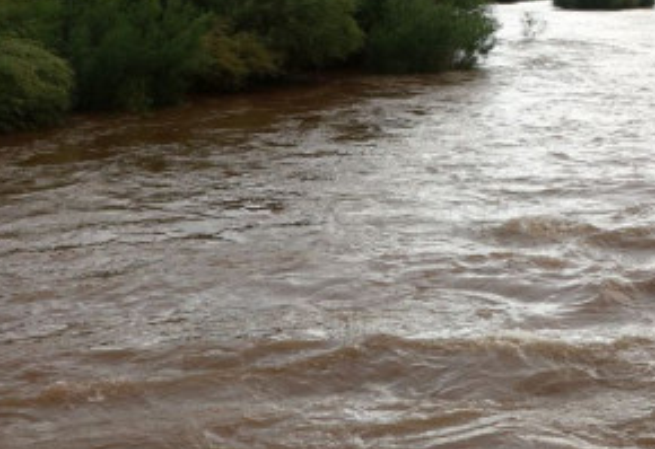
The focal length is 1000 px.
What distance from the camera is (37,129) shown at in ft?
66.8

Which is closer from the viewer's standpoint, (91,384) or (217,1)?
(91,384)

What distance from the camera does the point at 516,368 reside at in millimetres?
7467

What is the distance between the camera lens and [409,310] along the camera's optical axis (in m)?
8.91

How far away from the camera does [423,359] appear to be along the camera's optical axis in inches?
305

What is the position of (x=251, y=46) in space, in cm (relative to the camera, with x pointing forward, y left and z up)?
(2678, 191, 470)

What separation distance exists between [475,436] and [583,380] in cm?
127

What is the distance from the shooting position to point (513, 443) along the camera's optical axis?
628 cm

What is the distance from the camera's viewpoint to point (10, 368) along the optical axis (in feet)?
26.0

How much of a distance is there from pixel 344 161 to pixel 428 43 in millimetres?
16863

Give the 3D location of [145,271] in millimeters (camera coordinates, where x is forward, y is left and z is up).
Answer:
(10639, 1804, -477)

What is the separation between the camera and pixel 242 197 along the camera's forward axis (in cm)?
1457

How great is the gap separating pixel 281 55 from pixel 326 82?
298 centimetres

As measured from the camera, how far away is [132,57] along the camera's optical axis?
22742 mm

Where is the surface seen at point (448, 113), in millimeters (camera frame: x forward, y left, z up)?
(24032, -2940, 2694)

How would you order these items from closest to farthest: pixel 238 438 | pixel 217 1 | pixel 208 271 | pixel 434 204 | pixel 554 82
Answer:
pixel 238 438 → pixel 208 271 → pixel 434 204 → pixel 217 1 → pixel 554 82

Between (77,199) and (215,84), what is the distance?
42.6 feet

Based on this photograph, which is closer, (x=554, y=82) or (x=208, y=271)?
(x=208, y=271)

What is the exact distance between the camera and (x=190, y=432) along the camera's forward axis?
6649 mm

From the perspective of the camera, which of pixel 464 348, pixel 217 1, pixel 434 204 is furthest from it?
pixel 217 1

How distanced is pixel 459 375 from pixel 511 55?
36.8 m

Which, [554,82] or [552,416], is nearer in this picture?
[552,416]

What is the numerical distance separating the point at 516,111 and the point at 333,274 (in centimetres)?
1513
